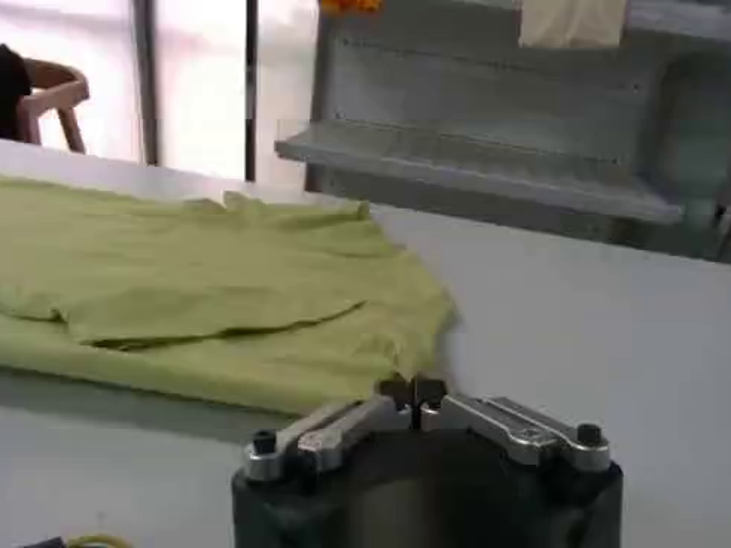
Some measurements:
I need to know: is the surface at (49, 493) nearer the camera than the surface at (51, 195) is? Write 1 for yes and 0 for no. 1
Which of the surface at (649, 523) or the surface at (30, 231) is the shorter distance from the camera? surface at (649, 523)
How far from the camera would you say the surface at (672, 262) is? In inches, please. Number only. 20.2
